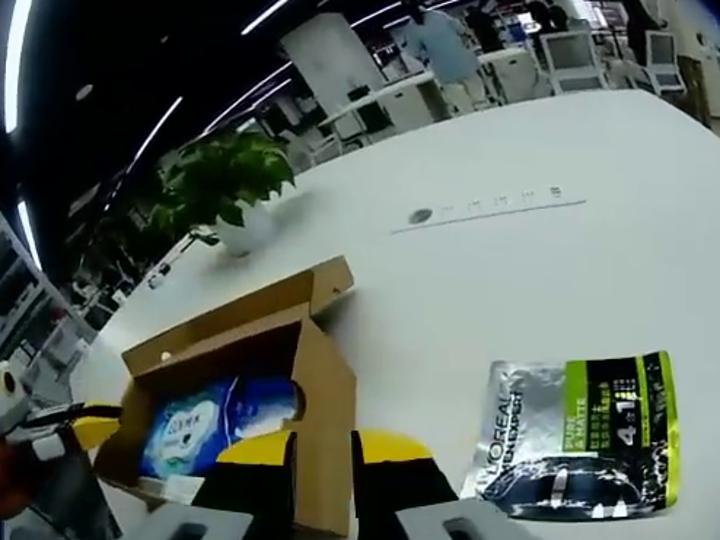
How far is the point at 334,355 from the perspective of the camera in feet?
0.82

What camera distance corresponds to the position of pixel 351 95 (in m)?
4.57

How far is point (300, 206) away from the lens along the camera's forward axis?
2.689 ft

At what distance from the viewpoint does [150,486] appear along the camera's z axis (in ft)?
0.73

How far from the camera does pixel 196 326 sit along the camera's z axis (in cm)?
44.5

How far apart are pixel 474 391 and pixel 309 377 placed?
12.9 centimetres

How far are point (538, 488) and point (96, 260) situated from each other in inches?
240.40

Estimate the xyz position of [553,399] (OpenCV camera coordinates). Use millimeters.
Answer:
(144, 88, 178)

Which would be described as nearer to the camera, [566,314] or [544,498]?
[544,498]

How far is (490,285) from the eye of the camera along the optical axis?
29.7 cm

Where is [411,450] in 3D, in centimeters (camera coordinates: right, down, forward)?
(1.8, 5.7, 8.6)

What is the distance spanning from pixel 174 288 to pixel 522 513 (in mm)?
1042

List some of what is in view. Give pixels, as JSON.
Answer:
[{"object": "flat pouch", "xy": [576, 434]}]

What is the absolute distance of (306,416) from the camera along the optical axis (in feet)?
0.58

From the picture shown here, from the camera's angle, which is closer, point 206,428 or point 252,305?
point 206,428

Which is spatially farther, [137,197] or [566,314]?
[137,197]

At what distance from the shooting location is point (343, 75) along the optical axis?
4423mm

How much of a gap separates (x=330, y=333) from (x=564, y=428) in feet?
0.88
